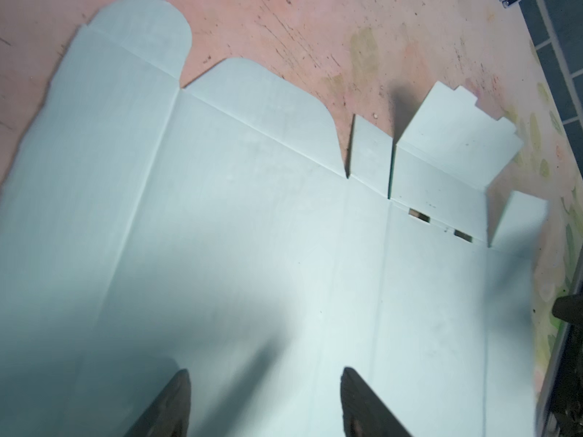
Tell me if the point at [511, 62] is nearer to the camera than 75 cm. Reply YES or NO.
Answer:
YES.
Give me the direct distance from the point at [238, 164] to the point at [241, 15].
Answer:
8.2 cm.
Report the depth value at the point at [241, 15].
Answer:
14.2 cm.
